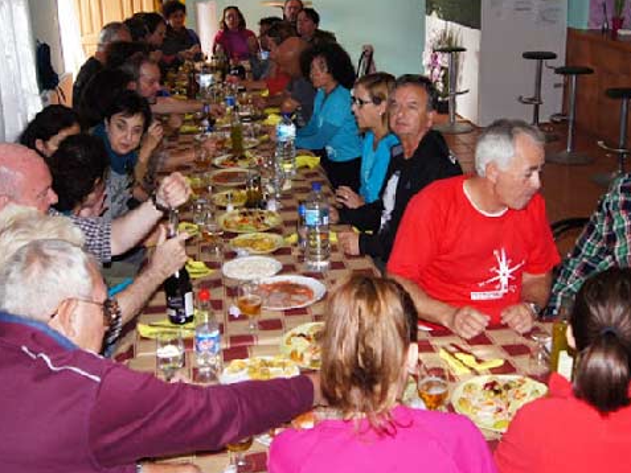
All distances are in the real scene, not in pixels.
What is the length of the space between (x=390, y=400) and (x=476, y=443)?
192mm

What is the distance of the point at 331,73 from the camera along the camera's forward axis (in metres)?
5.43

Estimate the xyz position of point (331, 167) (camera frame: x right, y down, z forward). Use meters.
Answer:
(0.11, -0.46, 5.41)

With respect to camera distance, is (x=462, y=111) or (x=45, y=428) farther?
(x=462, y=111)

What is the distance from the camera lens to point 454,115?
9755mm

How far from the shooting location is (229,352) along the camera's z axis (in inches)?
100

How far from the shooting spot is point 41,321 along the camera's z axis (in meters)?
1.80

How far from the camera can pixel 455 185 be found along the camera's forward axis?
2.93m

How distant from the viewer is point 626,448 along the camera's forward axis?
5.20ft

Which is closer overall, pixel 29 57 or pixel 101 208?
pixel 101 208

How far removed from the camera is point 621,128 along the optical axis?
24.3 feet

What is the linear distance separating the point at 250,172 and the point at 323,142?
1.17m

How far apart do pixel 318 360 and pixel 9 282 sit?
37.4 inches

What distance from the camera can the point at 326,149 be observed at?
5.63 meters

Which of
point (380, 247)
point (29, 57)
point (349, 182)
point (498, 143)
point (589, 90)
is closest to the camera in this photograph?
point (498, 143)

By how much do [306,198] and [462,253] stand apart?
132 centimetres

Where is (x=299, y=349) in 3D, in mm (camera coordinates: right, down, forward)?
(-46, 340, 2489)

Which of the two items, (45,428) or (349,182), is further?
(349,182)

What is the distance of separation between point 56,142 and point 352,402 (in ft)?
8.75

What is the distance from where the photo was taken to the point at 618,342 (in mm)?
1616

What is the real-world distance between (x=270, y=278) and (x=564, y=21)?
7.07m

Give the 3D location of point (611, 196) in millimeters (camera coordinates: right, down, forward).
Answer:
(1085, -147, 2930)

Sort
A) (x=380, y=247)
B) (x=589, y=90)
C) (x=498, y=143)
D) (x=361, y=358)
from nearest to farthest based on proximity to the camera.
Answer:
(x=361, y=358) < (x=498, y=143) < (x=380, y=247) < (x=589, y=90)
